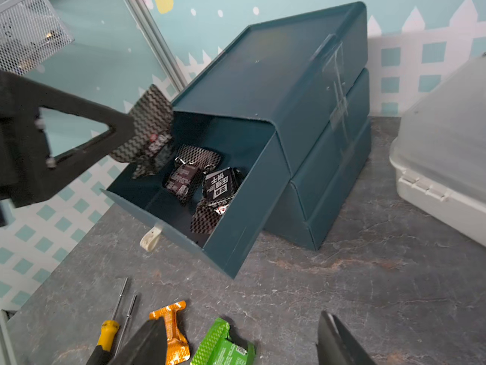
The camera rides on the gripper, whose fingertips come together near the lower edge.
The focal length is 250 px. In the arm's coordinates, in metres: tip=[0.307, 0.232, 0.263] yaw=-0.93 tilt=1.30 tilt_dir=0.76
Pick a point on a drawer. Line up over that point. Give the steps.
Drawer: pixel (249, 206)
Going straight down, the gripper lands: below the image
Gap right in the image ≈ -0.013 m
Gap up in the image ≈ 0.121 m
Image right, in the arm's axes = (cos(yaw), sin(yaw)) = (cos(-0.93), sin(-0.93)) = (0.598, -0.802)
Image up, in the arm's axes = (-sin(yaw), cos(yaw)) = (0.802, 0.598)
Move = gap right × image right + gap up × image up = -0.013 × (0.598, -0.802) + 0.121 × (0.802, 0.598) = (0.089, 0.083) m
Goal = tip + move = (0.307, 0.232) + (0.089, 0.083) = (0.396, 0.315) m
Length of the move = √(0.089² + 0.083²) = 0.122 m
Lined up already (within 0.02 m)? 0.122 ≥ 0.02, so no
